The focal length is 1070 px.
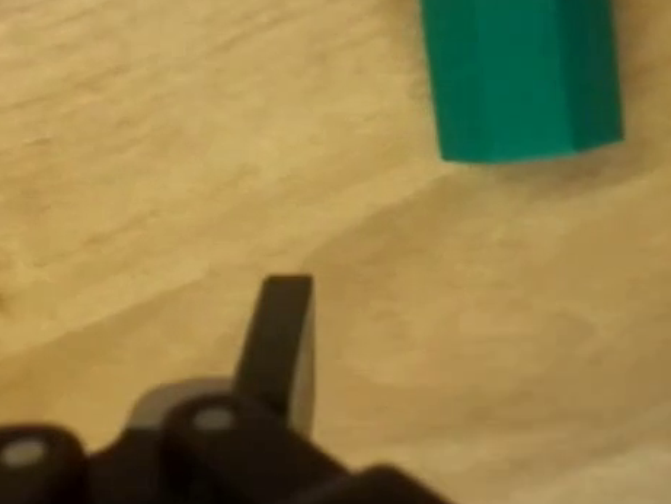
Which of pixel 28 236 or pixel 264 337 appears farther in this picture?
pixel 28 236

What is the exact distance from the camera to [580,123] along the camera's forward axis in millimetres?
198

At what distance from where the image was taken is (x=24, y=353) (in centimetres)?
26.6

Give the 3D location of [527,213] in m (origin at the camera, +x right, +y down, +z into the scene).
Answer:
(0.044, -0.009, 0.240)

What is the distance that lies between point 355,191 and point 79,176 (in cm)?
6.5

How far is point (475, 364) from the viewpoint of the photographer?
0.823ft

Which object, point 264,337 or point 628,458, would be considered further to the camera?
point 628,458

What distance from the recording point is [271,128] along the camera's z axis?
0.799ft

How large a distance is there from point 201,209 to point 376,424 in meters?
0.066

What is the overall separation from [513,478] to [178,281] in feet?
0.303

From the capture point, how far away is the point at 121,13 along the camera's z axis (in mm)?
242

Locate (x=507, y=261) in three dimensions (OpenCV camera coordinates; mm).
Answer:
(40, 2, 244)

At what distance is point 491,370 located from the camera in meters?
0.251

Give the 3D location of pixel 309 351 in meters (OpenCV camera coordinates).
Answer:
(-0.003, 0.014, 0.147)

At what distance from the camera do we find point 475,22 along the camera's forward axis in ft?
0.641

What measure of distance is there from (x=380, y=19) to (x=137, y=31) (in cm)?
5.5

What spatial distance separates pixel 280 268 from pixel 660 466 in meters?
0.101

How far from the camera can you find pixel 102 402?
26.7 cm

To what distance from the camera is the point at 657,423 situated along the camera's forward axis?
24.8 centimetres

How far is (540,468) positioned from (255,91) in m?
0.111
